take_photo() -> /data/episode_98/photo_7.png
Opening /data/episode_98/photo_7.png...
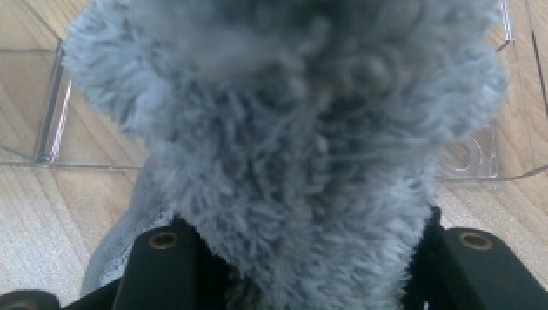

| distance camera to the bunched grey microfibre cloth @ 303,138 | 6.4 centimetres. |
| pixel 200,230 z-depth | 7.5 centimetres. |
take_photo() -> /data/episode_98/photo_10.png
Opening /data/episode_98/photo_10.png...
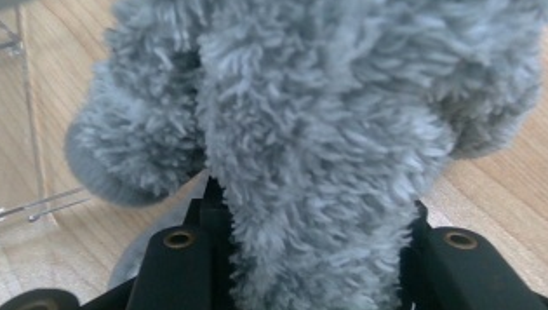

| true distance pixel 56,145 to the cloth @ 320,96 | 11.9 centimetres. |
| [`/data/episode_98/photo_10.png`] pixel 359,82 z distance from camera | 6.2 centimetres. |
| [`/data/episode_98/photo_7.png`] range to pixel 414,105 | 6.6 centimetres. |
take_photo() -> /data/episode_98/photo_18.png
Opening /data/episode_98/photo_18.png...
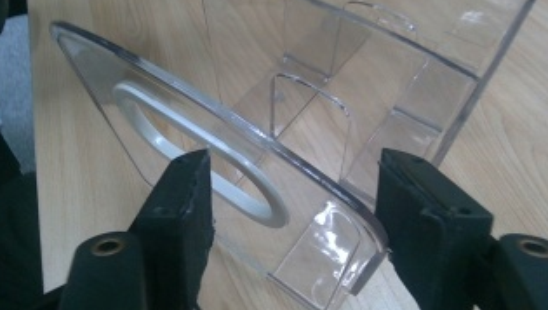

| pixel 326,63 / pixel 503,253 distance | 26.0 centimetres. |
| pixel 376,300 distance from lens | 21.4 centimetres. |
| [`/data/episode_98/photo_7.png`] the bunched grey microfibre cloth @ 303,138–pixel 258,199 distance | 1.4 centimetres. |
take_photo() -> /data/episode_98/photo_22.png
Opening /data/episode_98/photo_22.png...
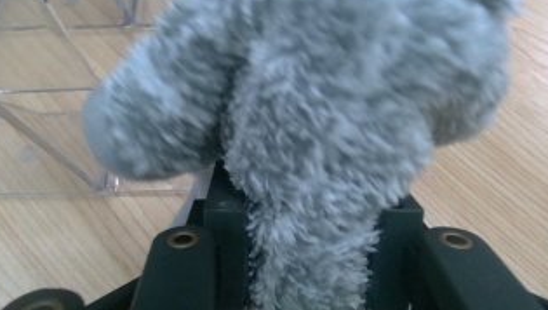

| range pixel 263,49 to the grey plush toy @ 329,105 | 1.6 centimetres. |
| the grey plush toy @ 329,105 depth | 6.8 centimetres. |
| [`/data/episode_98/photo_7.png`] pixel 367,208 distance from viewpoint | 6.9 centimetres. |
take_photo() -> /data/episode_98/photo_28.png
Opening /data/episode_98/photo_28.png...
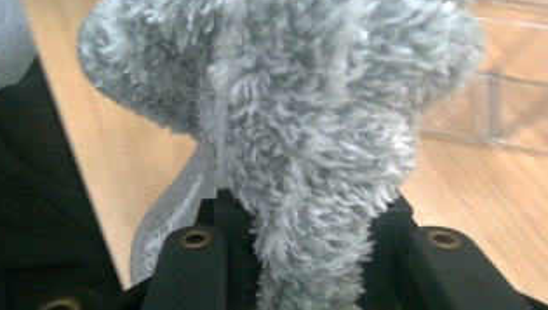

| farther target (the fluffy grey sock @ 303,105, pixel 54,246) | Pixel 54,246. |
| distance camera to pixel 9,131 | 28.2 centimetres. |
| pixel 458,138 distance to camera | 19.3 centimetres. |
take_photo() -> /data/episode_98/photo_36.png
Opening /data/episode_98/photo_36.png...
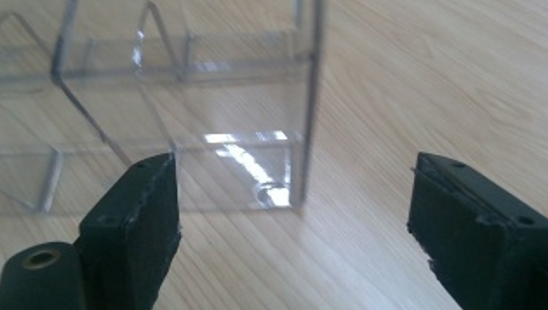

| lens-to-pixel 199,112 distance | 25.6 centimetres. |
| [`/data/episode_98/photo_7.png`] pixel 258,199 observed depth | 6.8 centimetres. |
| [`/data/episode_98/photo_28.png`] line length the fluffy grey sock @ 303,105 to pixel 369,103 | 1.2 centimetres. |
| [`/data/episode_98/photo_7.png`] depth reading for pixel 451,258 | 6.8 centimetres. |
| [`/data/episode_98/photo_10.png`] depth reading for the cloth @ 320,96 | 6.3 centimetres. |
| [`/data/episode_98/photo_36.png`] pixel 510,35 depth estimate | 27.8 centimetres. |
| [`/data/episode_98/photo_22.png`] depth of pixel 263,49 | 7.0 centimetres. |
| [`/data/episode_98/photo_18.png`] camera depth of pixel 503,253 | 6.6 centimetres. |
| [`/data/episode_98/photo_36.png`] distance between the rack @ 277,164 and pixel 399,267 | 9.0 centimetres. |
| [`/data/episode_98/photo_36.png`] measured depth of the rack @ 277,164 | 23.4 centimetres. |
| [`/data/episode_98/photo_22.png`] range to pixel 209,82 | 7.6 centimetres. |
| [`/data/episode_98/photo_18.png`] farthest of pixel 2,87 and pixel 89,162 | Pixel 2,87. |
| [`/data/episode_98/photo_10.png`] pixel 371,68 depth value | 6.1 centimetres. |
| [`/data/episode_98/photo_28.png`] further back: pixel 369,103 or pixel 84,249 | Pixel 84,249. |
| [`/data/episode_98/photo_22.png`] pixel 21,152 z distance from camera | 17.2 centimetres. |
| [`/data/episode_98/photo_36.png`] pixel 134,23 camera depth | 30.3 centimetres. |
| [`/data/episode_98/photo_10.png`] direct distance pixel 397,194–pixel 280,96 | 2.7 centimetres. |
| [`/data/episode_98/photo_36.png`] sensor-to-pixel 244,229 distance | 21.5 centimetres. |
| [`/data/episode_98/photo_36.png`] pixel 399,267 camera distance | 20.1 centimetres. |
